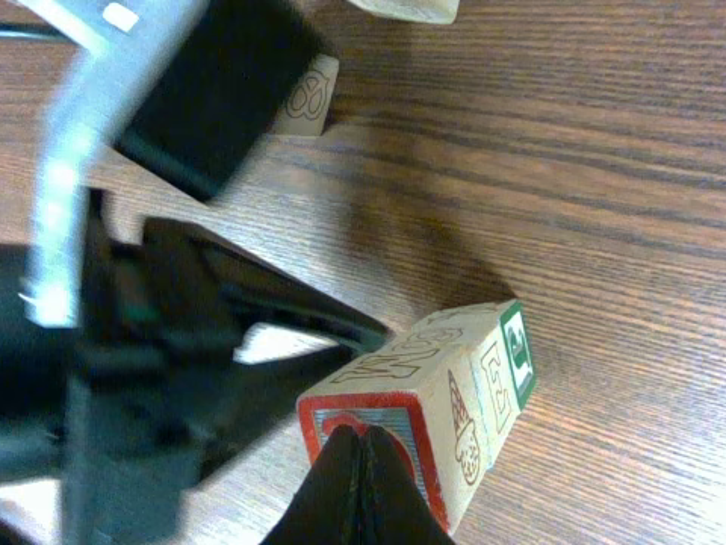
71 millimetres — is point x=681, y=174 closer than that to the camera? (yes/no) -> No
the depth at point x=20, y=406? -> 98 millimetres
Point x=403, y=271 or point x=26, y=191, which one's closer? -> Point x=403, y=271
